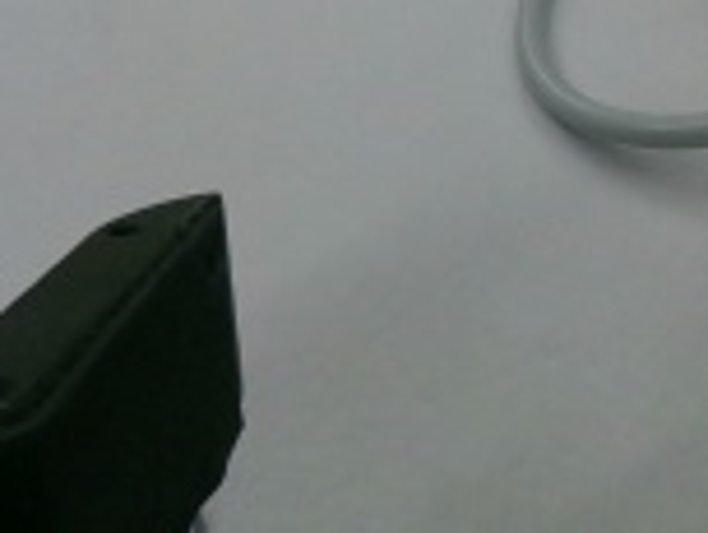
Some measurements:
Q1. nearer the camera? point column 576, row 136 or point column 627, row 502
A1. Point column 627, row 502.

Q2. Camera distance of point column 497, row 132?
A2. About 8.7 inches.

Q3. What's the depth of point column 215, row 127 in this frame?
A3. About 9.7 inches.

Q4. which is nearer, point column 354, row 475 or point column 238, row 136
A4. Point column 354, row 475.

